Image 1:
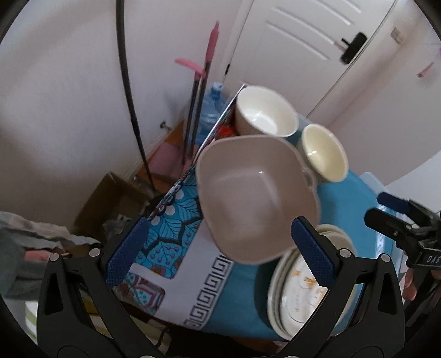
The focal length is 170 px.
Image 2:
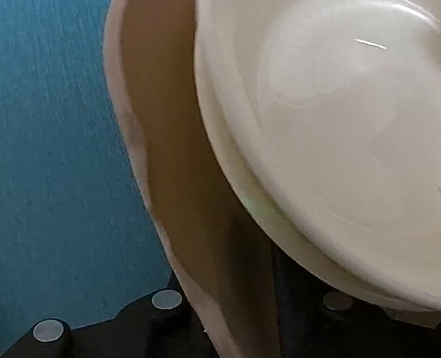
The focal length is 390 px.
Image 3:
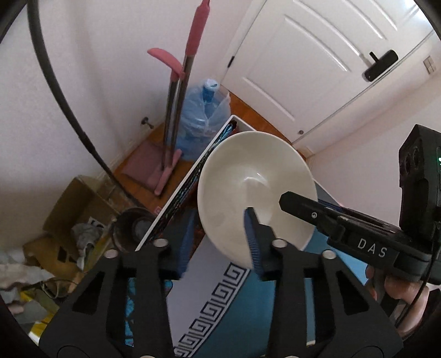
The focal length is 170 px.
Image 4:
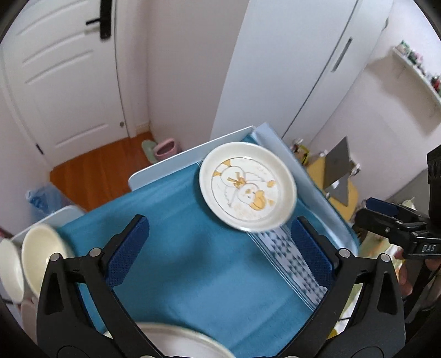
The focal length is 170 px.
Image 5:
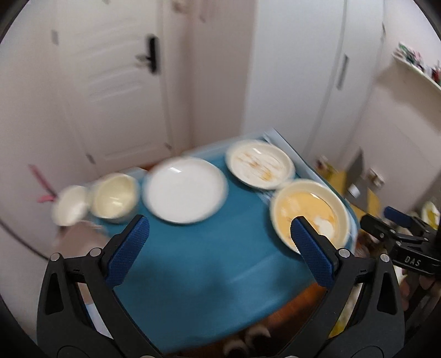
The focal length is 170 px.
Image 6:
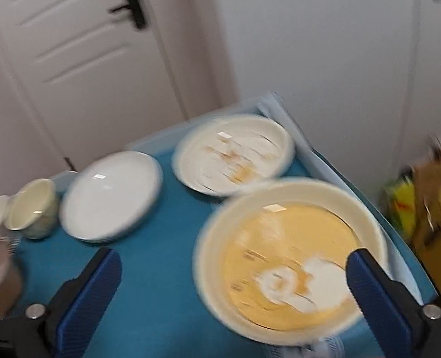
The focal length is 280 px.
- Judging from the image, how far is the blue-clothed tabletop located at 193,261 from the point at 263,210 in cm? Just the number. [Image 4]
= 14.0
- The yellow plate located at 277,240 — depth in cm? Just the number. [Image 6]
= 32.8
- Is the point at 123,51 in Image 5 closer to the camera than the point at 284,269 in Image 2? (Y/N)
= N
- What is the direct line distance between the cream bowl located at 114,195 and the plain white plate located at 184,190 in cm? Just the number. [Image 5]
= 17.5
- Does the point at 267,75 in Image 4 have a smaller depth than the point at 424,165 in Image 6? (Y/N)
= Y
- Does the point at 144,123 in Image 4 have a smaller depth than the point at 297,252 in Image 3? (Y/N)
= N
